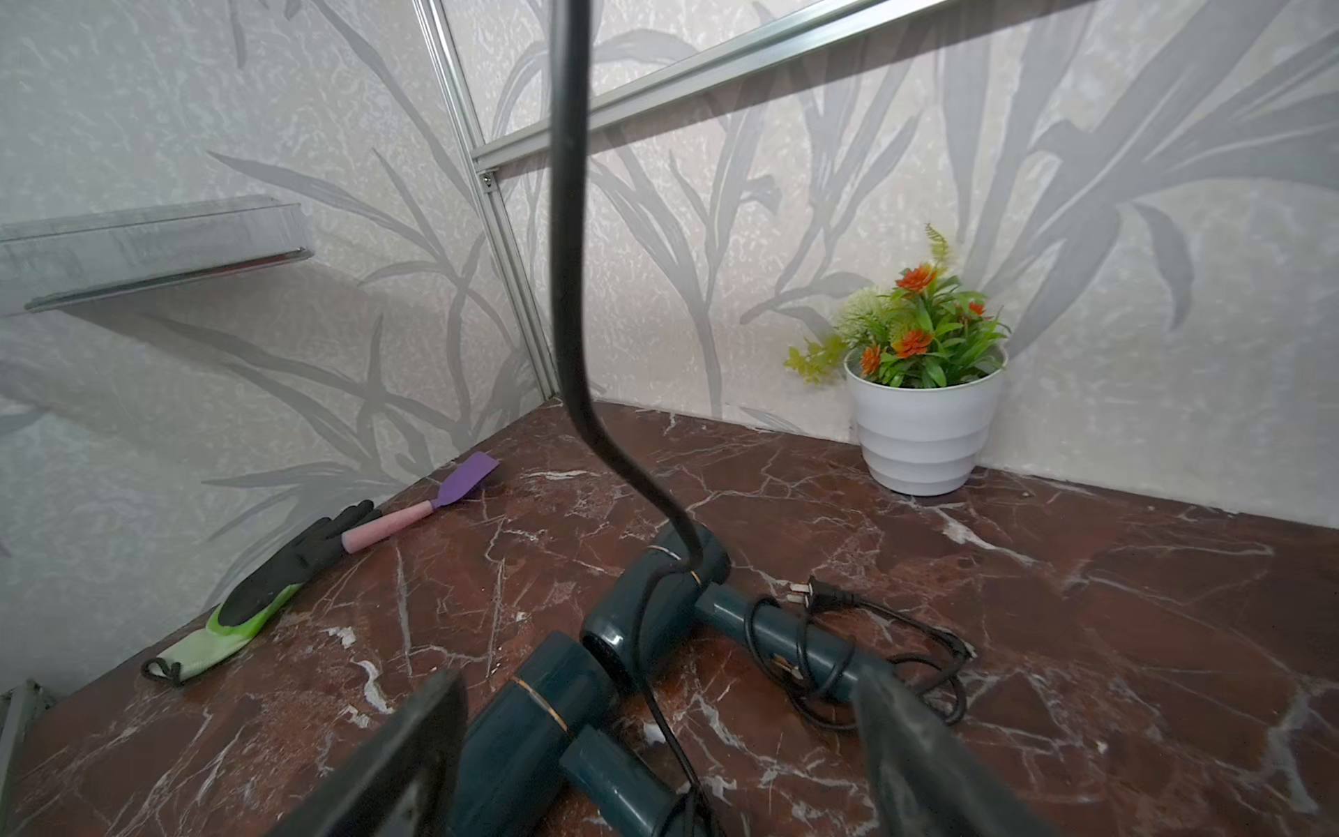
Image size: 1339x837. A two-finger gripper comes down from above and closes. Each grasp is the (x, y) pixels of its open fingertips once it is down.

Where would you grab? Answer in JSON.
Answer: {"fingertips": [[904, 660], [991, 672]]}

